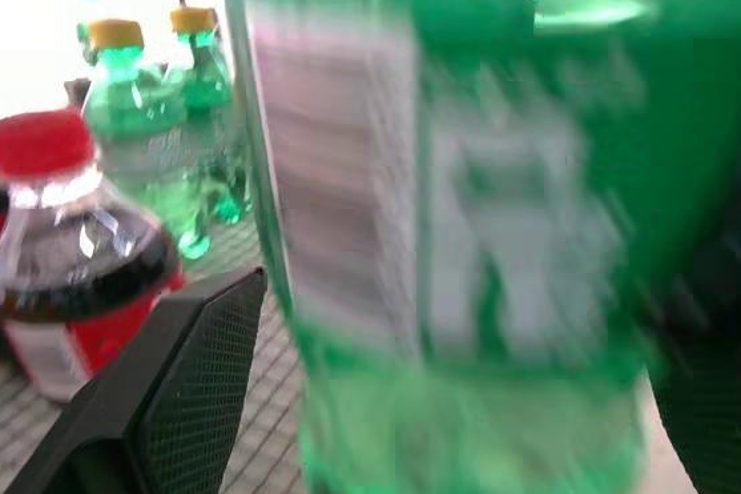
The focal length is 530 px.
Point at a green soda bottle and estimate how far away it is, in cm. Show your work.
Position in the image: (198, 64)
Edges: (181, 7), (231, 222)
Apparent span = √((231 - 181)² + (222 - 7)²) = 221 px
Actual span ≈ 16.1 cm
Depth = focal length · actual span / apparent span = 530 · 16.1 / 221 = 38.6 cm
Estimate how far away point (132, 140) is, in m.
0.317
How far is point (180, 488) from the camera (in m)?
0.064
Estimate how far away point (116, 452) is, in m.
0.055
